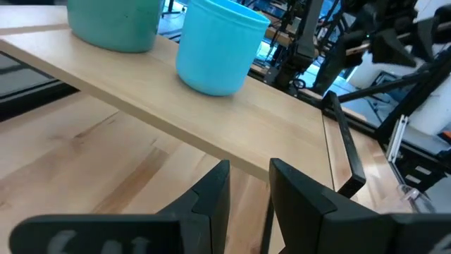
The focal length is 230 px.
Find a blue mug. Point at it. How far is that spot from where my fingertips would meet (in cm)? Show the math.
Where the fingertips would meet: at (248, 169), depth ≈ 11.0 cm
Blue mug: at (220, 46), depth ≈ 22.6 cm
Forward = object depth − fingertip depth = 22.6 − 11.0 = 11.6 cm
Right of the fingertips ≈ -1.7 cm
Down from the fingertips ≈ -10.2 cm
Total distance = √(forward² + right² + down²) = √(11.6² + (-1.7)² + (-10.2)²) = 15.5 cm
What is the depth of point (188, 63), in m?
0.244
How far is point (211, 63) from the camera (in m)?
0.236
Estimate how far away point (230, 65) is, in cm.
24.0
